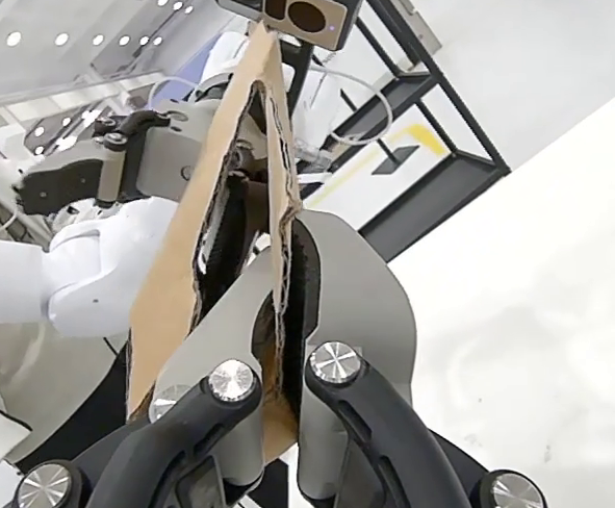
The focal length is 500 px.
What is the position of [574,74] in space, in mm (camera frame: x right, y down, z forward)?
(1169, -792, 2196)

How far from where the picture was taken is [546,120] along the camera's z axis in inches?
81.57

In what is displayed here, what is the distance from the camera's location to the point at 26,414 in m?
0.799

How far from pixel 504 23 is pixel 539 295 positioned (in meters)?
3.627

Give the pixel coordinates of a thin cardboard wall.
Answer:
(182, 262)

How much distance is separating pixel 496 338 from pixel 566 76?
7.234ft

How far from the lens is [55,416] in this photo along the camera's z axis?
0.813 meters

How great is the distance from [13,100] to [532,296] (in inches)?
251.25

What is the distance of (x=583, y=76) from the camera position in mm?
2116

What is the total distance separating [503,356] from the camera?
0.449m

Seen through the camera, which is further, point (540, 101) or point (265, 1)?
point (540, 101)

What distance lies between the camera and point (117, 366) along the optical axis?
0.902m

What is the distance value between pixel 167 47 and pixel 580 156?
582.9 cm

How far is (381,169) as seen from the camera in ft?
9.995

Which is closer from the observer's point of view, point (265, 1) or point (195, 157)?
point (265, 1)

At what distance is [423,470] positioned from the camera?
0.073m

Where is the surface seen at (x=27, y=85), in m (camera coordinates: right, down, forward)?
(-3.360, -1.945, 5.703)

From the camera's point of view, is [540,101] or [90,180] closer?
[90,180]
